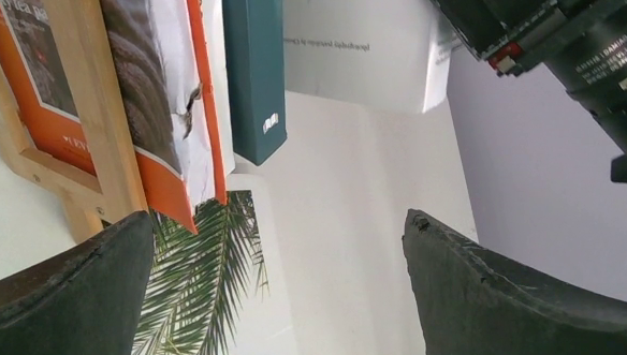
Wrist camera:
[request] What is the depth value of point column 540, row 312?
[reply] 2.9 inches.
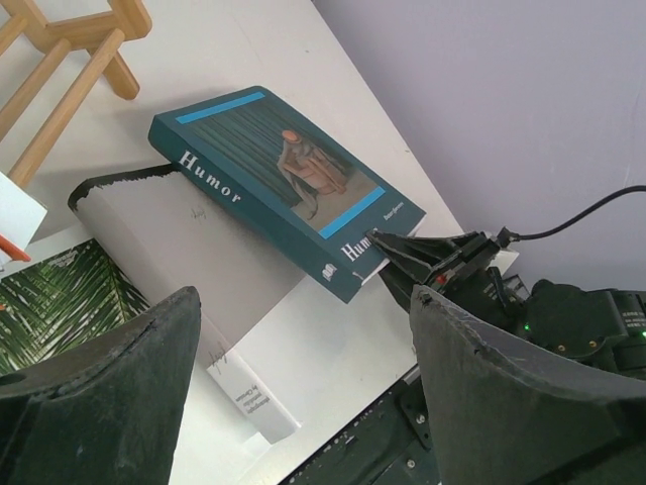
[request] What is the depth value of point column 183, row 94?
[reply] 22.9 inches.
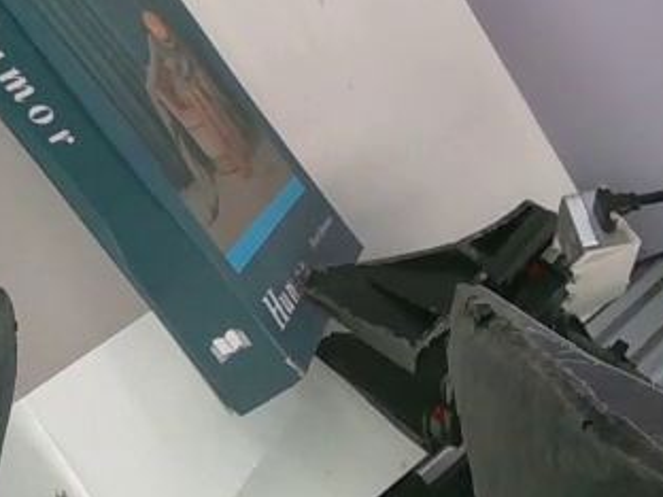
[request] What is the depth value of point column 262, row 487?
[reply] 19.6 inches.
